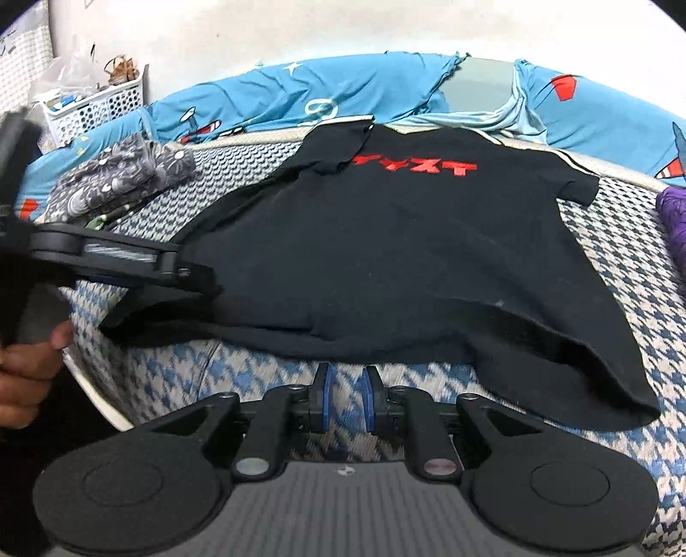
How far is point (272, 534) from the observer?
0.039 metres

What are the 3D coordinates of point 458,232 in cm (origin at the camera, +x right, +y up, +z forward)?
(10.3, 5.8, 27.2)

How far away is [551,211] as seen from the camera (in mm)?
281

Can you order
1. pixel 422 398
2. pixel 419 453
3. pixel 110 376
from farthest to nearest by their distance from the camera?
pixel 110 376 > pixel 422 398 > pixel 419 453

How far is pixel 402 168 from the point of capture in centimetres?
39.3

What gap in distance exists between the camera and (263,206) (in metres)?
0.355

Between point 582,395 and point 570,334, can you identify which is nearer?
point 582,395

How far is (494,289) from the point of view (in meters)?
0.213

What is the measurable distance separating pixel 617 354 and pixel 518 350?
0.077 meters

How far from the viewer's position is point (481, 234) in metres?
0.267

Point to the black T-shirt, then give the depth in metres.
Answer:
(386, 240), 0.277 metres

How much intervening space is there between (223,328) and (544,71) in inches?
25.40

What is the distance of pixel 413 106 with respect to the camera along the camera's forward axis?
1.641ft

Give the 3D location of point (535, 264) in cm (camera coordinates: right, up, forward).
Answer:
(15.5, 2.7, 22.7)

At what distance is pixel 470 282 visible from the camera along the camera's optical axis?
223 millimetres

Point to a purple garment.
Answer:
(673, 227)

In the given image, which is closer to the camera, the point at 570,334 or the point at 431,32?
the point at 570,334

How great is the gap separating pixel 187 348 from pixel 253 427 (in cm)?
17.4

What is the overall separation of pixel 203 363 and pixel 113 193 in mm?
388
